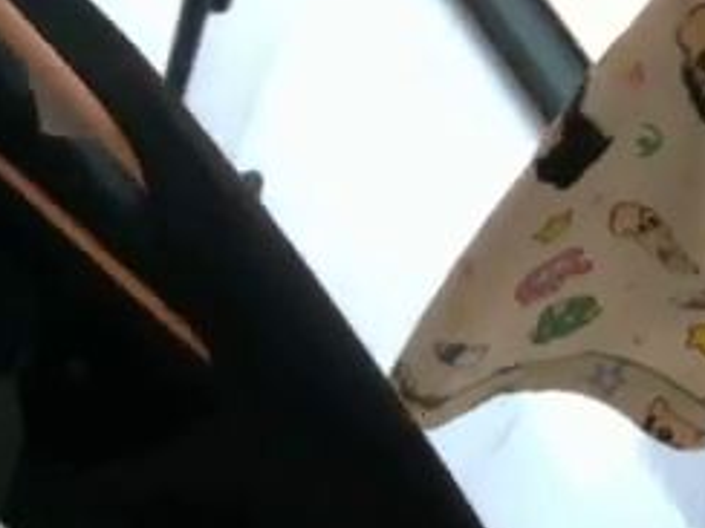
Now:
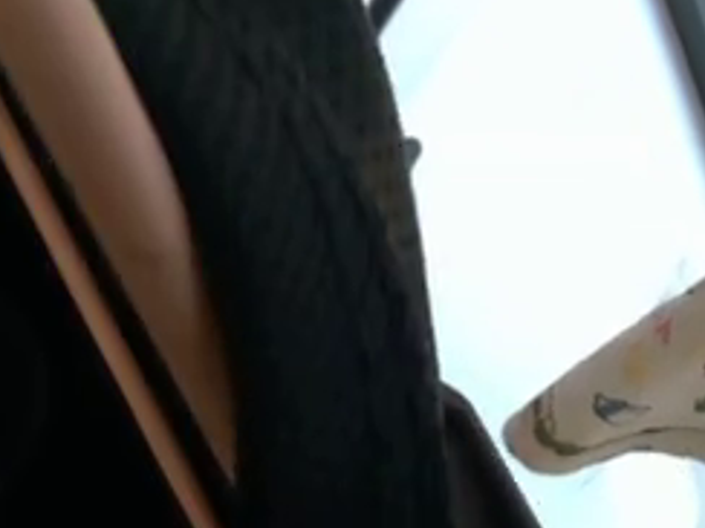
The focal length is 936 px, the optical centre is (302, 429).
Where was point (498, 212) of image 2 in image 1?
[350, 217]
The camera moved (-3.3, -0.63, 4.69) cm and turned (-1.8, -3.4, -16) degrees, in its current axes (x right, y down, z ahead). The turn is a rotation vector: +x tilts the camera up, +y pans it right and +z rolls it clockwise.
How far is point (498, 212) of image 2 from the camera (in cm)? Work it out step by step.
In image 1: (350, 217)
Lens distortion: small
With the camera's turn undone = (350, 217) rotated by (1.8, 3.4, 16) degrees = (467, 214)
Shift in x = 467 - 498 = -31 px
Pixels from centre = 467 - 302 = 165 px
Depth = (focal length * move right - pixels from centre * move ahead) / shift = (936 * (-3.3) - 165 * 4.69) / (-31) = (-3088.8 - 773.85) / (-31) = -3862.65 / (-31) = 124.6 cm
